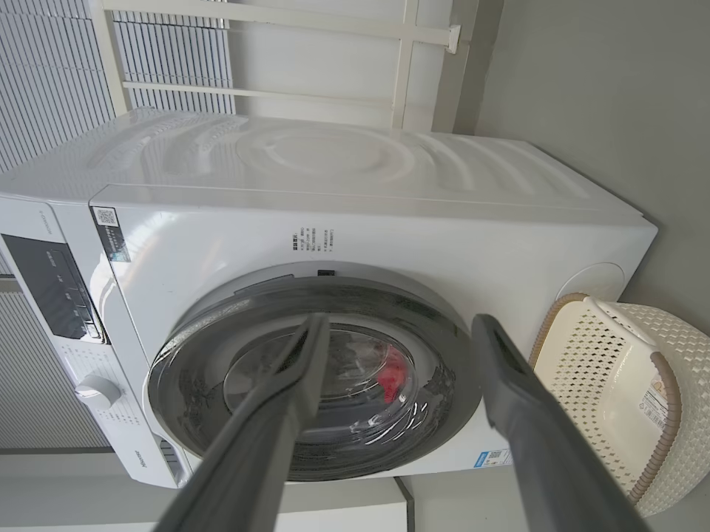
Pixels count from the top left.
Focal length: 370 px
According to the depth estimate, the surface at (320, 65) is 1.3 meters from the camera.
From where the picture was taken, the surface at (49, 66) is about 1.2 meters away.
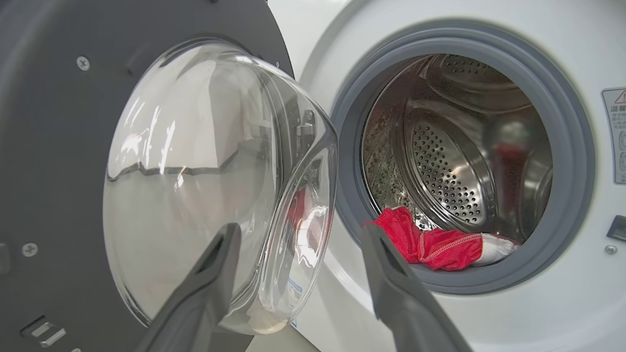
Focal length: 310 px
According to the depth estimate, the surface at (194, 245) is 0.2 meters from the camera.
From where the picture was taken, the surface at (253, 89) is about 0.3 meters away.
